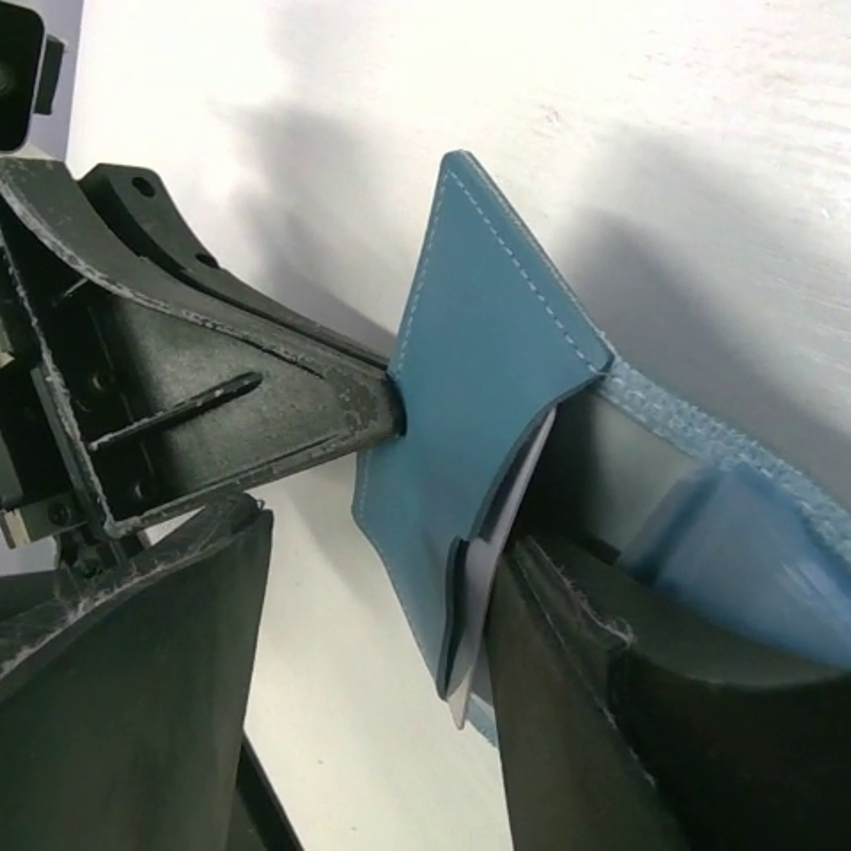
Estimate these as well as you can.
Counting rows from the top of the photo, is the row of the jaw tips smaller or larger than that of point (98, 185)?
larger
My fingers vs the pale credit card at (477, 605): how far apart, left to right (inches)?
right 0.8 inches
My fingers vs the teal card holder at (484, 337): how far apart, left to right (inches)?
right 0.8 inches
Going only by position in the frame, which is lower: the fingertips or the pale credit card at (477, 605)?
the pale credit card at (477, 605)
